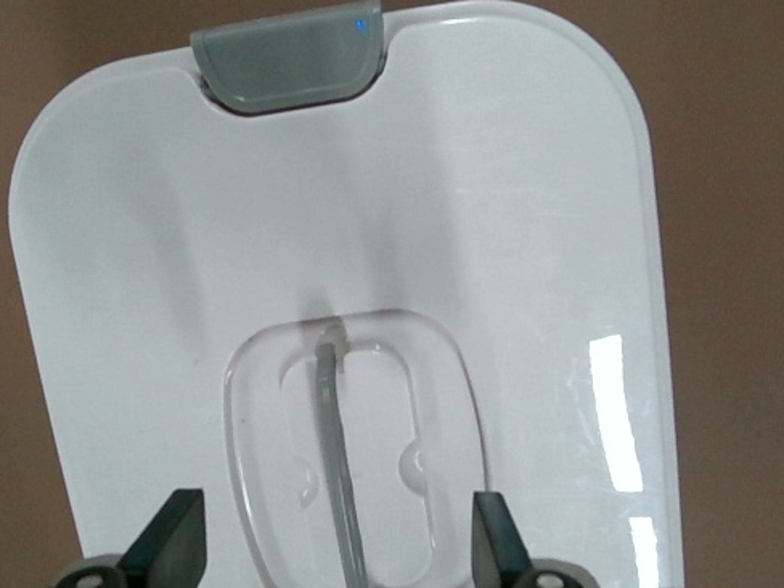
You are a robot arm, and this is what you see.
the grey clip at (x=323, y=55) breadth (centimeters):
2.9
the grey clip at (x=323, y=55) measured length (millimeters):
60
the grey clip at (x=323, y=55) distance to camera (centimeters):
20.4
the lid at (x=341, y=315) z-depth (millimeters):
226
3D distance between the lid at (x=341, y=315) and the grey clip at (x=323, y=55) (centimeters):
8.9
